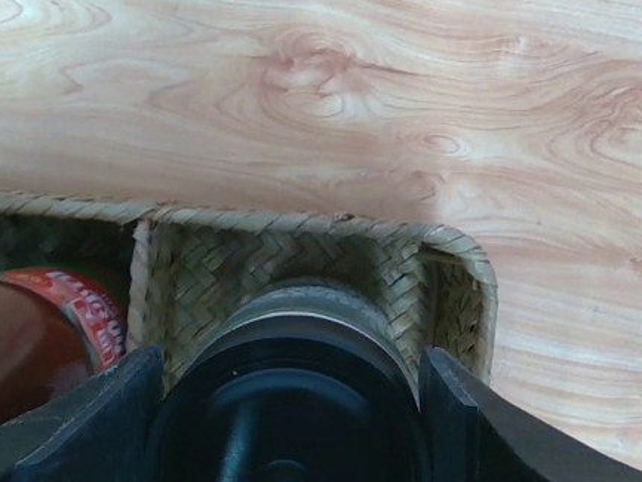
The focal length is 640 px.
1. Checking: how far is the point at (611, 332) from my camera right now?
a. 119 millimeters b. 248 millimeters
b.
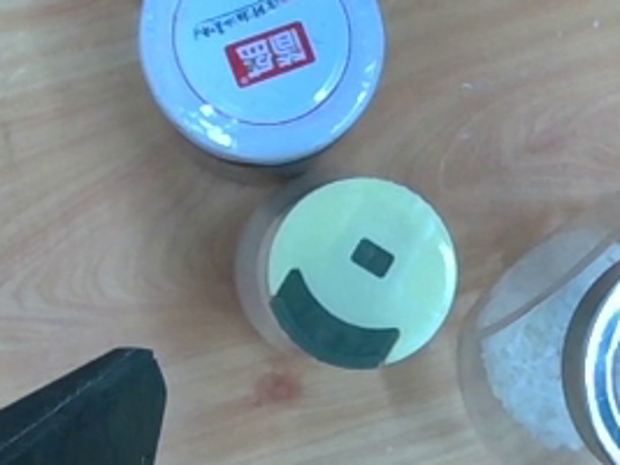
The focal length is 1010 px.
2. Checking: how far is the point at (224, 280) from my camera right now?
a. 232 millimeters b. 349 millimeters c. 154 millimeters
b.
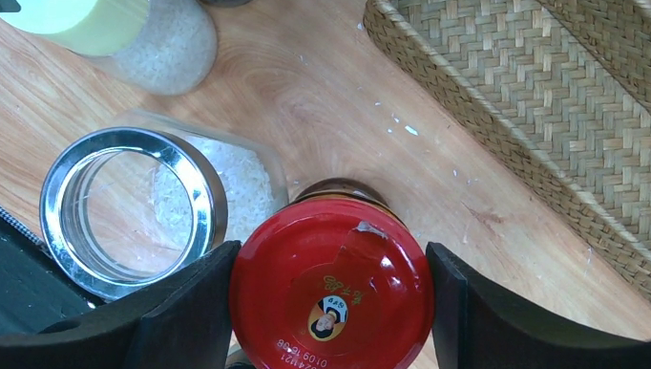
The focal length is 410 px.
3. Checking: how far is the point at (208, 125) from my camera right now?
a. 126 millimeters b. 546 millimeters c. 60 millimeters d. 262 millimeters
d.
